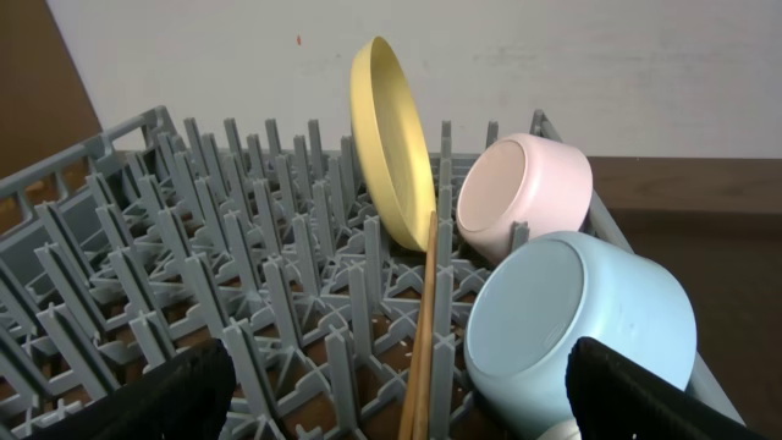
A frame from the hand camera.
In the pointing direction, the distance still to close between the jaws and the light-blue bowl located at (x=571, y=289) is 80 mm.
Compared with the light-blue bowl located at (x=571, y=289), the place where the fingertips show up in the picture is lower.
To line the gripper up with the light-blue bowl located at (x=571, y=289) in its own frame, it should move 82 mm right and 37 mm down.
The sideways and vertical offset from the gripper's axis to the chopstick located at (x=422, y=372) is 16 mm right and 99 mm down.
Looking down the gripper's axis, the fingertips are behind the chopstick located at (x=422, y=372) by 89 mm.
